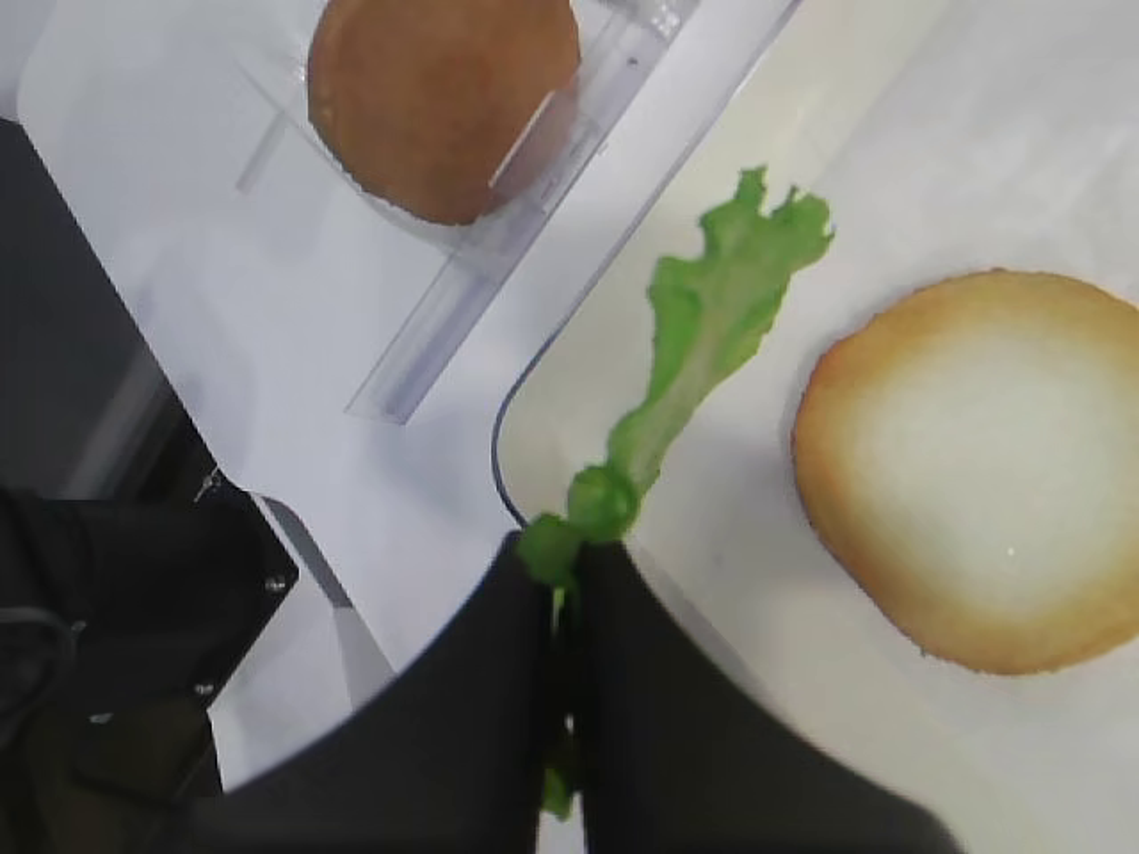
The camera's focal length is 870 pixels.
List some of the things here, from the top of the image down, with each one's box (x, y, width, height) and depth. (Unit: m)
round bread bun: [308, 0, 272, 224], 0.277 m
white cutting board: [500, 0, 639, 854], 0.247 m
clear plastic container: [219, 0, 479, 423], 0.314 m
round bread bun: [794, 270, 345, 404], 0.216 m

